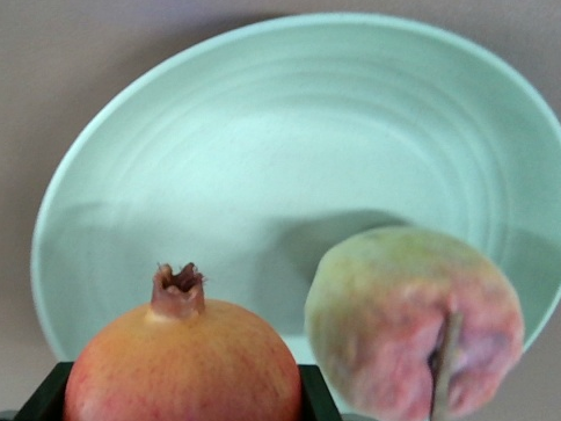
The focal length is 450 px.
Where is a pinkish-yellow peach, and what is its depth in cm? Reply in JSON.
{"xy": [414, 326], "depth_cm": 15.1}
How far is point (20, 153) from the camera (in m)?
0.183
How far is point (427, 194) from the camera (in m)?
0.195
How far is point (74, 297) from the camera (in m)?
0.199
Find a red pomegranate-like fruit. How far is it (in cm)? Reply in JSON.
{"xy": [180, 401], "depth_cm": 11.0}
